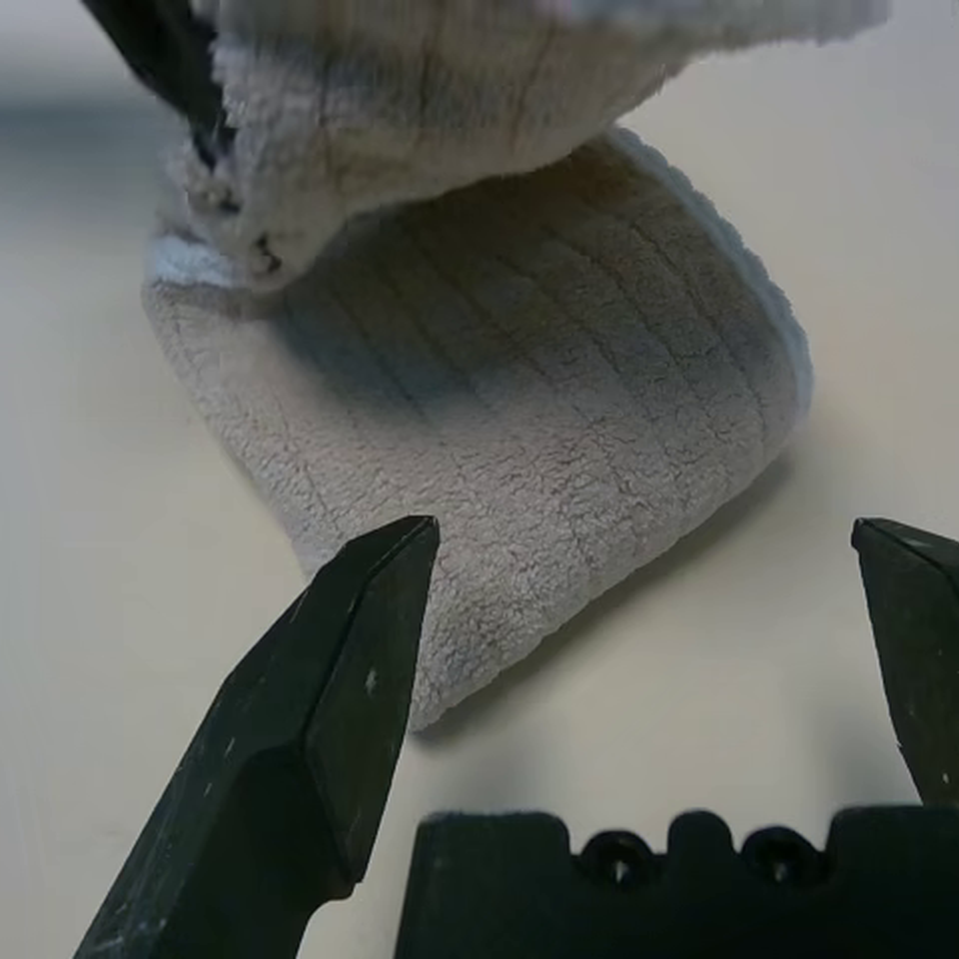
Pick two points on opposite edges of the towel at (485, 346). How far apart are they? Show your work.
True span ≈ 12.4 cm
Opposite edges: (264, 496), (702, 199)
Span in pixels = sqrt((702 - 264)^2 + (496 - 199)^2) = 529 px
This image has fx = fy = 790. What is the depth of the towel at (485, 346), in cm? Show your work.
Distance from the camera = focal length * true span / span in pixels = 790 * 12.4 / 529 = 18.5 cm
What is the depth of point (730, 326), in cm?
18.3
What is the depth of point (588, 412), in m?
0.174
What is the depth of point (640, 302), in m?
0.183
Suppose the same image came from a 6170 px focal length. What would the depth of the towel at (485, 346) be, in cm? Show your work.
Distance from the camera = focal length * true span / span in pixels = 6170 * 12.4 / 529 = 144.6 cm
